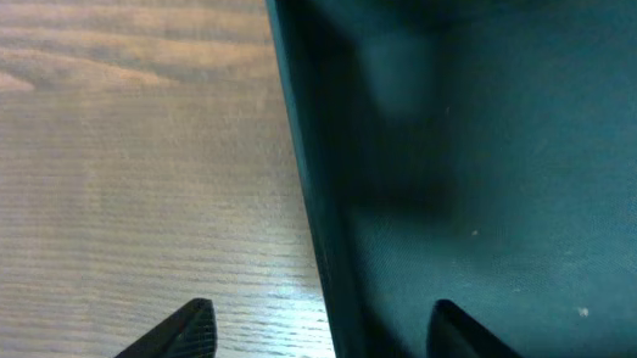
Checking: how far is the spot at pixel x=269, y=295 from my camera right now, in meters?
Somewhere near 0.169 m.

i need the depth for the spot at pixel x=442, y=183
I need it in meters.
Somewhere near 0.160 m.

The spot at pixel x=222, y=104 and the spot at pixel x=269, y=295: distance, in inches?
Straight line: 3.4 in.

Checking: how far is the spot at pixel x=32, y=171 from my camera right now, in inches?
Estimated at 7.5 in.

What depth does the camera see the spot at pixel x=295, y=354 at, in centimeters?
Depth: 16.6 cm.

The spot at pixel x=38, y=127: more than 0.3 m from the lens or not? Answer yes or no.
no

